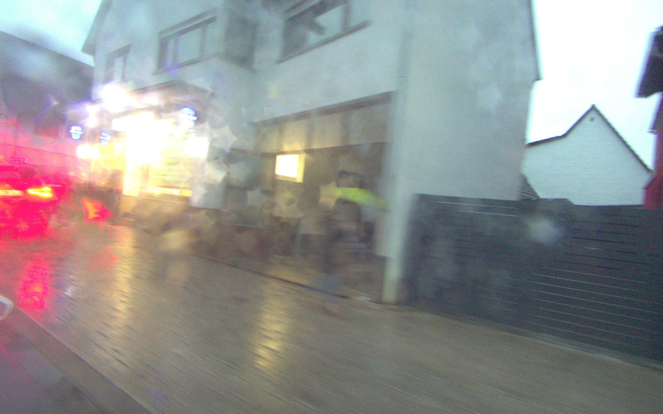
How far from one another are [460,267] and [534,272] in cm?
100

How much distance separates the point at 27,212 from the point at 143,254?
2.70 meters

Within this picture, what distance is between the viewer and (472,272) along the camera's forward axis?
5309 mm

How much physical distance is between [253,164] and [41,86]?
76.7 ft

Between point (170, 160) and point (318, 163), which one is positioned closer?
point (170, 160)

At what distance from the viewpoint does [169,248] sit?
348 inches

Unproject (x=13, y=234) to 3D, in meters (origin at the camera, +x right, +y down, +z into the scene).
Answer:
(-7.37, 0.39, 7.86)

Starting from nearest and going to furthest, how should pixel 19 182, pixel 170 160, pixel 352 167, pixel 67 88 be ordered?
pixel 19 182, pixel 170 160, pixel 352 167, pixel 67 88

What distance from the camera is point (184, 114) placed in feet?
27.3

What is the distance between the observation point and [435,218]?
5591 mm

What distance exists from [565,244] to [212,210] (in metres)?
7.49

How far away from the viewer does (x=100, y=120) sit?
42.0 feet

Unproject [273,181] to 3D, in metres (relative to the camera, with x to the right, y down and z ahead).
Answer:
(-1.47, -0.82, 8.45)

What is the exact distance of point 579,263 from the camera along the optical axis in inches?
179

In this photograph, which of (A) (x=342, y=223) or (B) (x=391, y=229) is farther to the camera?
(B) (x=391, y=229)

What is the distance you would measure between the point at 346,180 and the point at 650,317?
29.3 ft

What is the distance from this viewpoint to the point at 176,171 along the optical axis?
9681 millimetres

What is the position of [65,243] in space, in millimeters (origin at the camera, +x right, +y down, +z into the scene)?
(-6030, 593, 7676)

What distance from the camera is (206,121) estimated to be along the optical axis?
866cm

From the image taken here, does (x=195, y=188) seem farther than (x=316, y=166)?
No

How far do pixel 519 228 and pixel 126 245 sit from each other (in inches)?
336

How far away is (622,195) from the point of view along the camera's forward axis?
20.0 meters

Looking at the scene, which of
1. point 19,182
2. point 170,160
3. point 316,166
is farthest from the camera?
point 316,166
